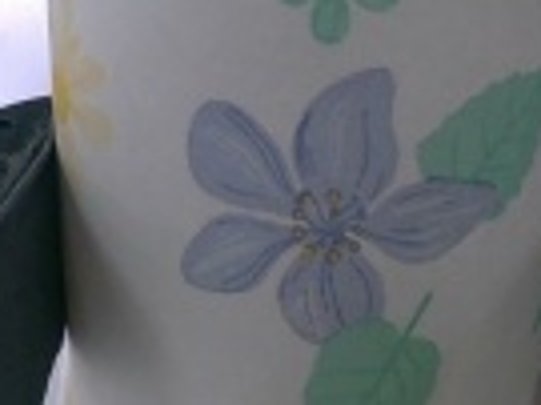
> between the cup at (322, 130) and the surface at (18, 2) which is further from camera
the surface at (18, 2)
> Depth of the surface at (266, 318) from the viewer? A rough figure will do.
8 centimetres
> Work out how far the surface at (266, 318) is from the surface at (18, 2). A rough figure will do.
27 centimetres
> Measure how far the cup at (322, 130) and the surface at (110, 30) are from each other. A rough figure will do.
2 centimetres
